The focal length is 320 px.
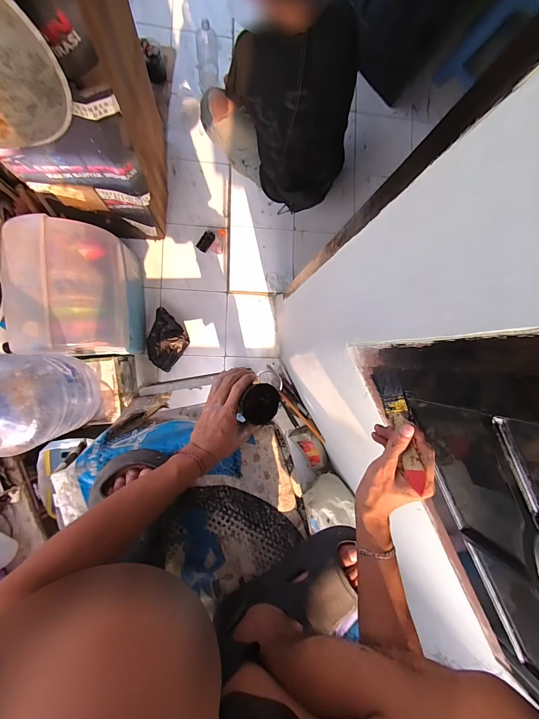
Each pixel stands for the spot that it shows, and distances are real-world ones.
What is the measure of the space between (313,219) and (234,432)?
1312mm

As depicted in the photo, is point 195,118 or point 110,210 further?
point 195,118

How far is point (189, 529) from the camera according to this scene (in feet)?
1.650

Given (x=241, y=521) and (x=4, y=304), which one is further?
(x=4, y=304)

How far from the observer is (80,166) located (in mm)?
872

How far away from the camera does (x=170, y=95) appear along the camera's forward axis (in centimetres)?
140.3

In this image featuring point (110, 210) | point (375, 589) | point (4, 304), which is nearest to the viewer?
point (375, 589)

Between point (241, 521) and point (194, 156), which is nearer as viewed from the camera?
point (241, 521)

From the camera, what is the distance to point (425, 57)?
4.597 ft

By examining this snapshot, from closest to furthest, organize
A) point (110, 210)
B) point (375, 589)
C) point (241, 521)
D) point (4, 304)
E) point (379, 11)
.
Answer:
point (375, 589)
point (241, 521)
point (4, 304)
point (110, 210)
point (379, 11)

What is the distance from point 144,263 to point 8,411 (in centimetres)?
87.0

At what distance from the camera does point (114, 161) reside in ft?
2.716

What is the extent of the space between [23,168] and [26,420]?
2.295 ft

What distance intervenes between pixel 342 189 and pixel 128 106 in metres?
0.980

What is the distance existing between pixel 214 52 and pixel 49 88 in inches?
42.10

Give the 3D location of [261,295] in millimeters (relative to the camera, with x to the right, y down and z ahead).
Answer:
(-36, -299, 1493)

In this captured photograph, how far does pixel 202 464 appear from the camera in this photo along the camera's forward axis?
44.7cm

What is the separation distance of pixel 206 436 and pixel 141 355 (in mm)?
1065

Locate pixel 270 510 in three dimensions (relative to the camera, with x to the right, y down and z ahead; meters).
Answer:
(0.001, 0.242, 0.511)

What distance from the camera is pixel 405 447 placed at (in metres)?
0.386

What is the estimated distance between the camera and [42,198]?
119.0cm

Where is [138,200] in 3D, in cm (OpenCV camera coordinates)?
(-43.2, -52.7, 105.1)

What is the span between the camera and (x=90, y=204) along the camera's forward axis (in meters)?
1.078
